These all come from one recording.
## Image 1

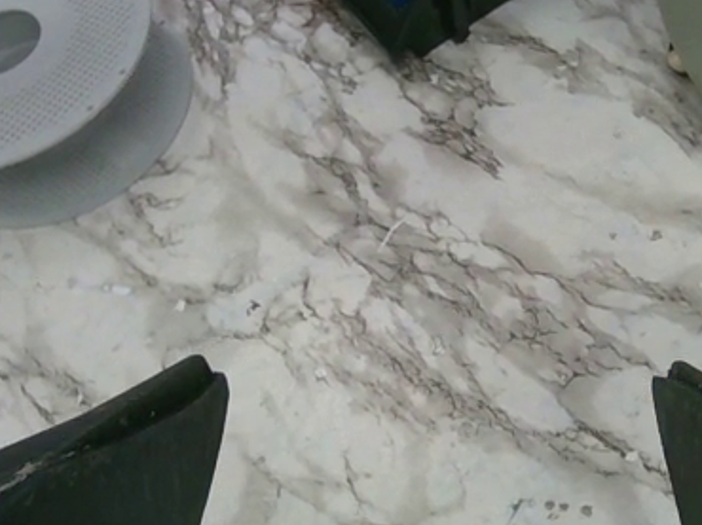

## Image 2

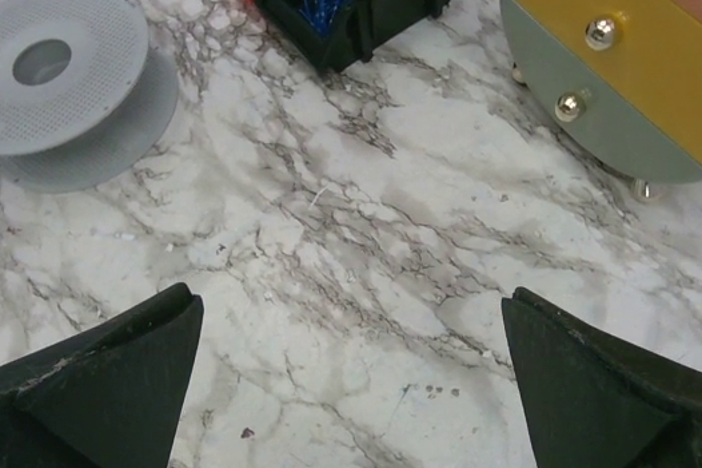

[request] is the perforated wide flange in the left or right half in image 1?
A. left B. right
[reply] A
